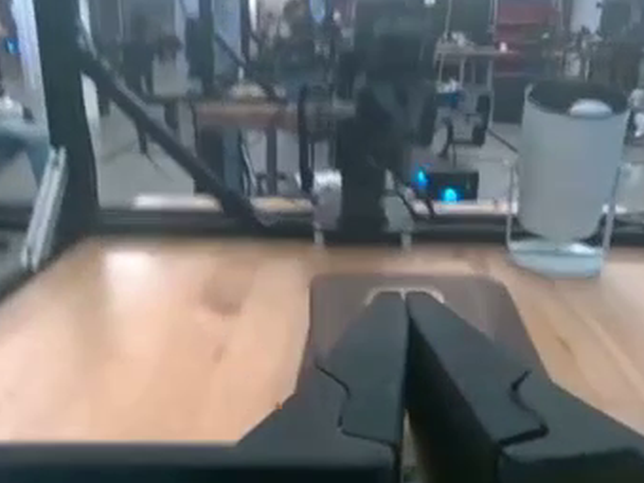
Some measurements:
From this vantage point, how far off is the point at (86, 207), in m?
About 0.780 m.
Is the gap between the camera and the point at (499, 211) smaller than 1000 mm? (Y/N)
Y.
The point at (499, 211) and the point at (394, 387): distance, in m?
About 0.763 m.
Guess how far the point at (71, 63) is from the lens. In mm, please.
About 717 mm.
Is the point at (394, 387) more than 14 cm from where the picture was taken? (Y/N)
N.
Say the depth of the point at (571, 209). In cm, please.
About 64.8 cm.
